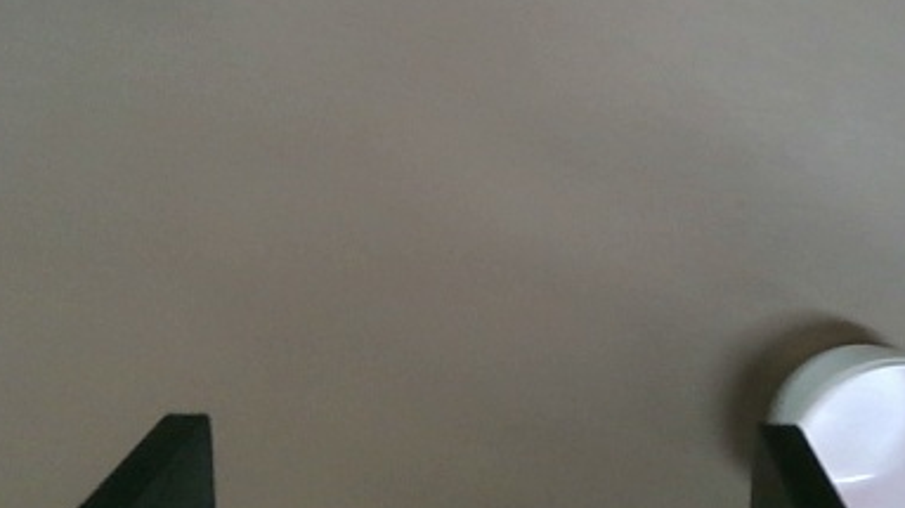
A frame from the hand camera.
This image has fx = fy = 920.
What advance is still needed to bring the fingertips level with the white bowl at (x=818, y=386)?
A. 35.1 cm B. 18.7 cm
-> A
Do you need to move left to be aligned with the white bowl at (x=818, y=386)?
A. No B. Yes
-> A
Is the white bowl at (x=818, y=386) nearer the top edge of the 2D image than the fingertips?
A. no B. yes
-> B
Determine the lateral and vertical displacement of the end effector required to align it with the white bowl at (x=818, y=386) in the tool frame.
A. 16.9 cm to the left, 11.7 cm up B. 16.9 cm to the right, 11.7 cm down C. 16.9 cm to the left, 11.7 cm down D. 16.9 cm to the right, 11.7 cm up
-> B
